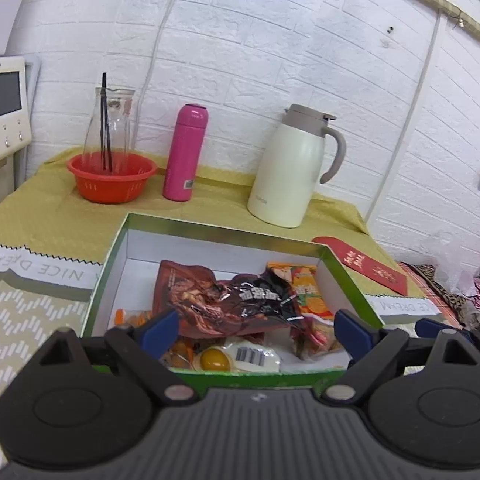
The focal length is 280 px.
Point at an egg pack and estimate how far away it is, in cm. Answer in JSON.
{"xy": [238, 358], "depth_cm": 23.9}
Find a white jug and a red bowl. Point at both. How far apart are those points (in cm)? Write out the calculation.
White jug: pixel (290, 166), depth ≈ 54.7 cm
Red bowl: pixel (110, 177), depth ≈ 40.4 cm
Offset across the image ≈ 31.6 cm
Depth offset = 54.7 − 40.4 = 14.3 cm
Straight-line distance = √(offset across the image² + depth offset²) = √(31.6² + 14.3²) = 34.7 cm
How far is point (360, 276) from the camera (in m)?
0.51
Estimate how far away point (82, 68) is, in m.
0.42
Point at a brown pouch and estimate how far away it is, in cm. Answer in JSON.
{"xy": [194, 295], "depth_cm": 25.0}
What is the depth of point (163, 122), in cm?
54.8
